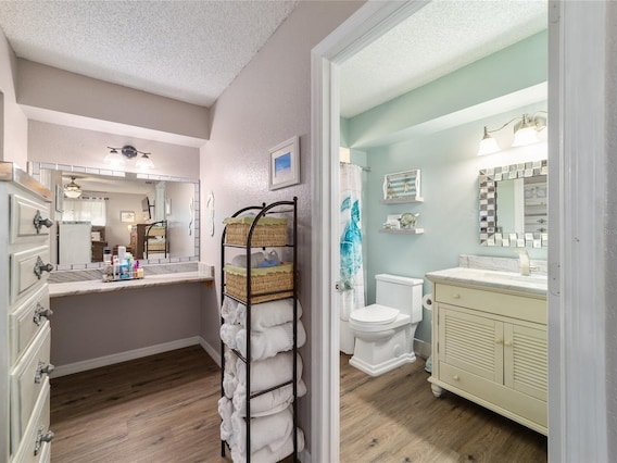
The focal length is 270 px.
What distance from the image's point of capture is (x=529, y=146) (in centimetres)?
214

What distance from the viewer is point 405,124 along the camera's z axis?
101 inches

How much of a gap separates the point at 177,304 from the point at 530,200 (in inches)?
130

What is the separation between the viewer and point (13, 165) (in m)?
0.67

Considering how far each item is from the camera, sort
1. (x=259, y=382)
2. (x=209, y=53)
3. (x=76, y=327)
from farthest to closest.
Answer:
1. (x=76, y=327)
2. (x=209, y=53)
3. (x=259, y=382)

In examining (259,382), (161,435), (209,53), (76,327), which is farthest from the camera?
(76,327)

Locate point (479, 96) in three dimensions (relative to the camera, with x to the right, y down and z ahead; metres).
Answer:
(1.25, -1.00, 2.09)

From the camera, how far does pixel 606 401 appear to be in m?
0.65

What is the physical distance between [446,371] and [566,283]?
1.60 m

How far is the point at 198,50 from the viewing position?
6.17 feet

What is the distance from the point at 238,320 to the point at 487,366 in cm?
160

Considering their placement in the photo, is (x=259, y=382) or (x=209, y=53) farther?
(x=209, y=53)

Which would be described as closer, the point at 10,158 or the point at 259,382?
the point at 259,382

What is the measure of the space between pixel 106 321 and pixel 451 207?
11.0 ft

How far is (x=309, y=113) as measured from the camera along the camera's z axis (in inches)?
57.1

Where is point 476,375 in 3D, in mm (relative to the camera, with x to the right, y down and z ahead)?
(1085, 938, 1851)

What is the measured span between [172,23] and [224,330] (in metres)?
1.85

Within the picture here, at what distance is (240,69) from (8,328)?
2.12 m

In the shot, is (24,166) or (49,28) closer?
(49,28)

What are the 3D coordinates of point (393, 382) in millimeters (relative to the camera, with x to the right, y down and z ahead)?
(676, 1209, 2243)

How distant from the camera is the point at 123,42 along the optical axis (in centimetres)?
178

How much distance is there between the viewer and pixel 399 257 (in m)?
2.92

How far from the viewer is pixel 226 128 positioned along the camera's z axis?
237cm
